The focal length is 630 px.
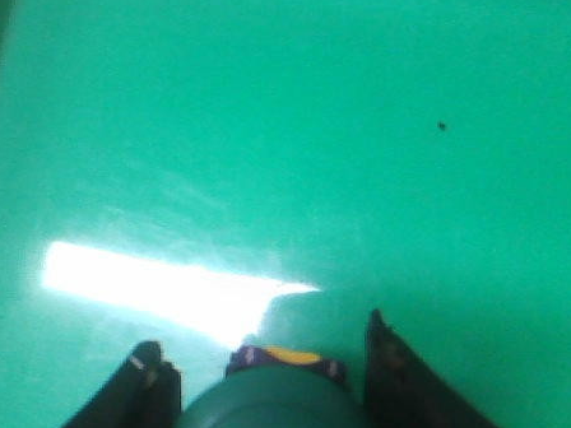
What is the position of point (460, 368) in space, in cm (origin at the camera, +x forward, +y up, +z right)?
(18.1, -4.4, 4.9)

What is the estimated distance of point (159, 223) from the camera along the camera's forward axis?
194 mm

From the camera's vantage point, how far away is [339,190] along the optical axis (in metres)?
0.19

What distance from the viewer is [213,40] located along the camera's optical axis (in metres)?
0.20

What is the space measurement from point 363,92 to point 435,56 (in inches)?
0.97

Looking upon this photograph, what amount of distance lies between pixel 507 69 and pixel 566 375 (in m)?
0.09

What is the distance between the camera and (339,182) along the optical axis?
0.19 m

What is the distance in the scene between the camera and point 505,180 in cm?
19.0

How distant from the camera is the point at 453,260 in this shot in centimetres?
18.6

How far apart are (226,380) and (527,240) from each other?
0.376 feet

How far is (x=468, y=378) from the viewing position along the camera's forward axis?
0.18m

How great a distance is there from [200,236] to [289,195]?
0.03m

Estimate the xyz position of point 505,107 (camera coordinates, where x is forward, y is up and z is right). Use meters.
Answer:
(0.194, 0.032, 0.066)

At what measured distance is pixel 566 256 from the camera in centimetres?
18.5

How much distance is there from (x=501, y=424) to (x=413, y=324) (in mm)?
35

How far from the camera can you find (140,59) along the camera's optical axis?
0.20 metres

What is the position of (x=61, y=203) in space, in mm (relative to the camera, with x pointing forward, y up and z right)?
(197, 3, -71)

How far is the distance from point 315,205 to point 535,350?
0.07 meters
